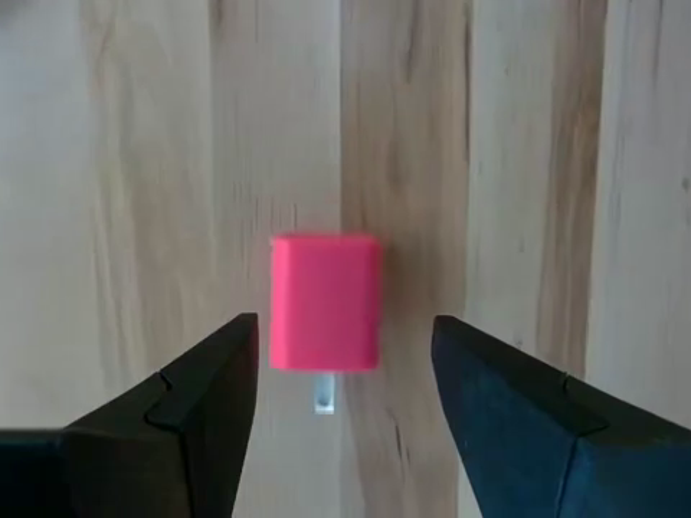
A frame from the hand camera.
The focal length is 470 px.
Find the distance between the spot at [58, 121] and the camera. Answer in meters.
Looks like 0.152 meters.

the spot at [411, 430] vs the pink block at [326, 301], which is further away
The spot at [411, 430] is further away.

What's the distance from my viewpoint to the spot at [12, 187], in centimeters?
15.4 centimeters, roughly.

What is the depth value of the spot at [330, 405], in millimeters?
Looks like 170 millimeters.

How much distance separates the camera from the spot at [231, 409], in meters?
Around 0.079 meters.

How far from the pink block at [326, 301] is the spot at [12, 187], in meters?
They're about 0.120 meters apart.

